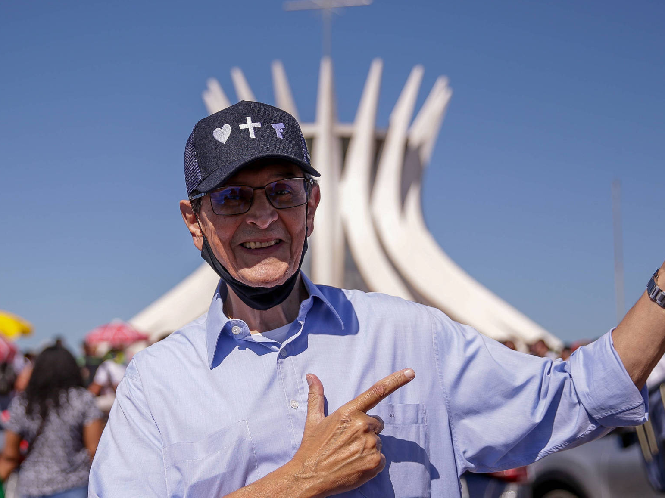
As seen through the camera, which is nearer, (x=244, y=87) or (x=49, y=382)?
(x=49, y=382)

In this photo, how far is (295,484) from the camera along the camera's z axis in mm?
1455

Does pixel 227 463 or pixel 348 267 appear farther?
pixel 348 267

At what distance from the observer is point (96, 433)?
4.57m

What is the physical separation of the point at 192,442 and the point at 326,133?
28069mm

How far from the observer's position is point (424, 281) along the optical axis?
1108 inches

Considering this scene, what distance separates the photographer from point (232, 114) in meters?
1.68

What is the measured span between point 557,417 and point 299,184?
677mm

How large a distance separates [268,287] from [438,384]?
0.38 meters

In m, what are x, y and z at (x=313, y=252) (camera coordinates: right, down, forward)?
(-0.64, 0.10, 29.28)

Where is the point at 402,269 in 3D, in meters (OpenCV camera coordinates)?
(2.33, 0.69, 28.83)

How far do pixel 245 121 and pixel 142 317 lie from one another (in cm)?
2680

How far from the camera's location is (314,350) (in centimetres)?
166

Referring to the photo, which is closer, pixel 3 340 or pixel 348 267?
pixel 3 340

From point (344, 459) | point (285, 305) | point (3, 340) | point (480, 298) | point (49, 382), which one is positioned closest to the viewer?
point (344, 459)

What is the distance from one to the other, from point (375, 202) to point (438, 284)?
4299 mm

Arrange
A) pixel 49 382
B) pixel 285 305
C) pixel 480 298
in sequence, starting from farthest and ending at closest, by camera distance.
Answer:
1. pixel 480 298
2. pixel 49 382
3. pixel 285 305

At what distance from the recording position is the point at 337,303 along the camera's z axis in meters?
1.75

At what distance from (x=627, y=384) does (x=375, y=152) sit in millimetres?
31151

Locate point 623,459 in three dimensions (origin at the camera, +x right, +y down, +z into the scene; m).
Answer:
(1.76, 1.28, 5.31)

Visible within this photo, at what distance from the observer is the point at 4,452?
4.61 metres

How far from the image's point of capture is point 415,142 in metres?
31.9

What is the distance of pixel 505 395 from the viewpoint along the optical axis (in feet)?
5.51
